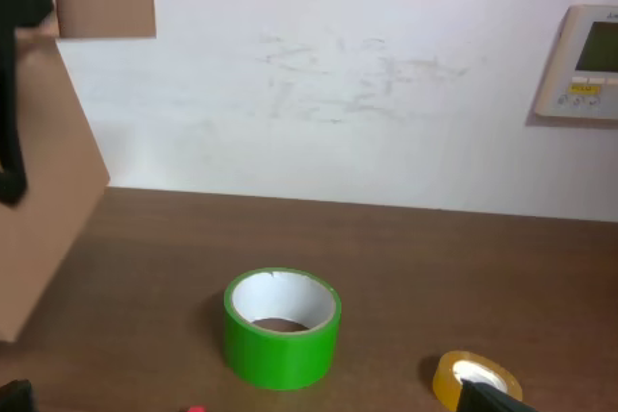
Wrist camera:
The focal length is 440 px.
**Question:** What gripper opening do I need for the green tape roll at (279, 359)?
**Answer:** 80mm

